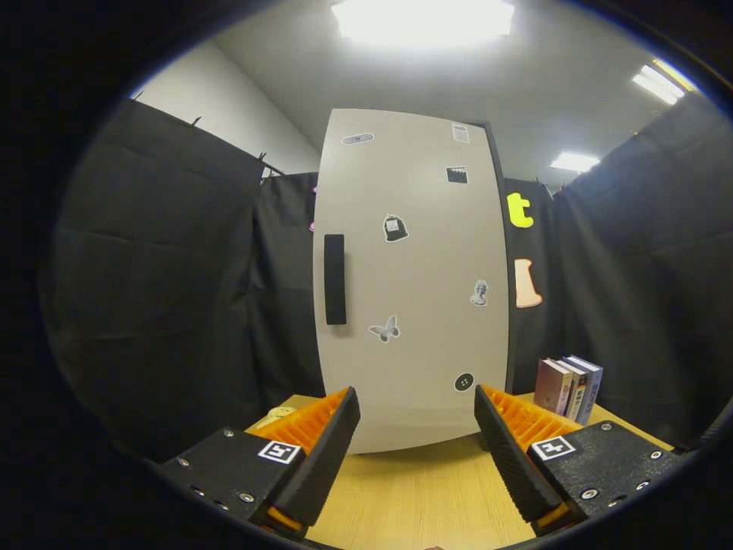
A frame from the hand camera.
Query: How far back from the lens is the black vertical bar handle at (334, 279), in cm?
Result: 31.4 cm.
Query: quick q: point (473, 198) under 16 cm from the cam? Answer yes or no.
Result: No.
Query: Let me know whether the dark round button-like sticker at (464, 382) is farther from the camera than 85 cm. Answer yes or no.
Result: No.
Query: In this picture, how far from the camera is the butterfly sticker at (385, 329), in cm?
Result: 33.6 cm.
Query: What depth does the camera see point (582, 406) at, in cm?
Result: 37.4 cm.
